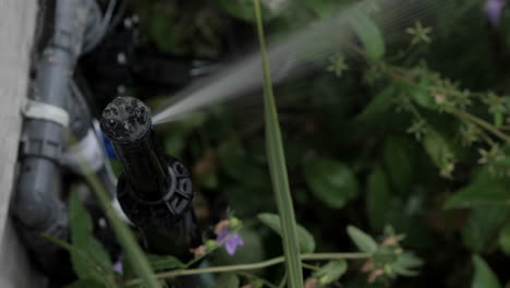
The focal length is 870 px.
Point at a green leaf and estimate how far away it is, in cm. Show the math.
Position in the image: (85, 241)
Endpoints: (72, 192), (96, 278)
Size in the image = √((96 − 72)² + (278 − 192)²) = 89 px
Actual size ≈ 6.4 cm
Distance from the camera = focal length × actual size ÷ size in the image = 870 × 6.4 ÷ 89 = 62.6 cm
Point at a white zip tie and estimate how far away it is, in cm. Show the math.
Position in the image: (46, 112)
Endpoints: (25, 106), (68, 119)
Size in the image = √((68 − 25)² + (119 − 106)²) = 45 px
Actual size ≈ 3.1 cm
Distance from the camera = focal length × actual size ÷ size in the image = 870 × 3.1 ÷ 45 = 59.9 cm
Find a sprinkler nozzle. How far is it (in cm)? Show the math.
Position in the image: (149, 178)
Endpoints: (116, 98), (184, 254)
Size in the image = √((184 − 116)² + (254 − 98)²) = 170 px
Actual size ≈ 10.4 cm
Distance from the camera = focal length × actual size ÷ size in the image = 870 × 10.4 ÷ 170 = 53.2 cm
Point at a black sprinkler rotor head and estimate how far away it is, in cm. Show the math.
Position in the image: (125, 120)
Endpoints: (101, 124), (149, 115)
Size in the image = √((149 − 101)² + (124 − 115)²) = 49 px
Actual size ≈ 2.7 cm
Distance from the camera = focal length × actual size ÷ size in the image = 870 × 2.7 ÷ 49 = 47.9 cm
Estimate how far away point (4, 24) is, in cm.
55.7
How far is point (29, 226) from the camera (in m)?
0.613
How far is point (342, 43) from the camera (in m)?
0.805
